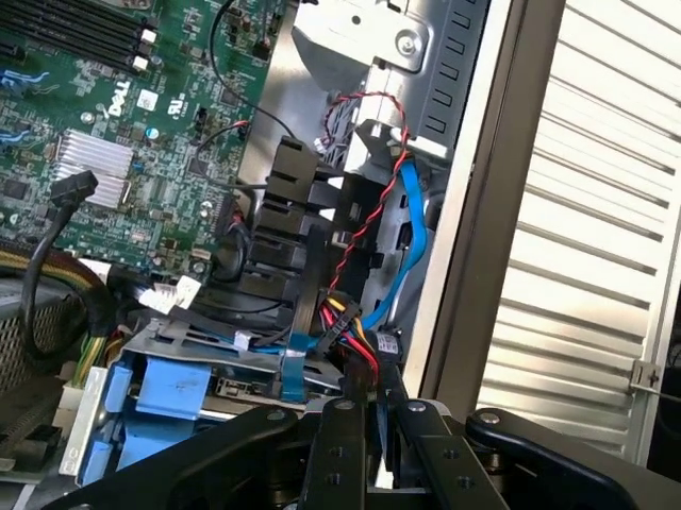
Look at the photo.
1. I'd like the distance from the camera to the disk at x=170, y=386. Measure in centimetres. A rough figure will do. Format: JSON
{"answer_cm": 18}
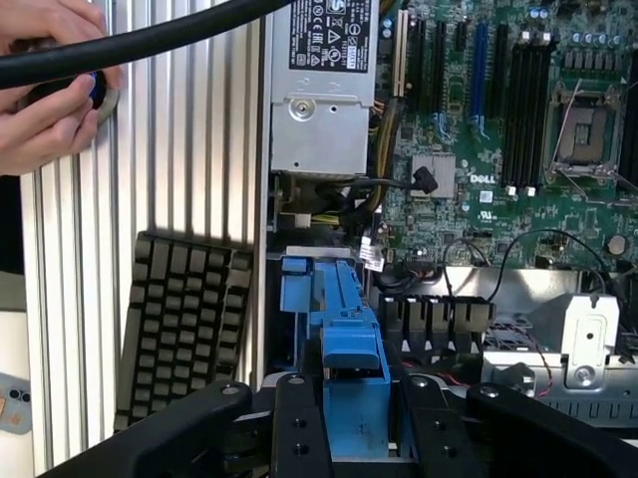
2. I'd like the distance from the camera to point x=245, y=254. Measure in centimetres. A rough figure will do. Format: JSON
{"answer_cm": 40}
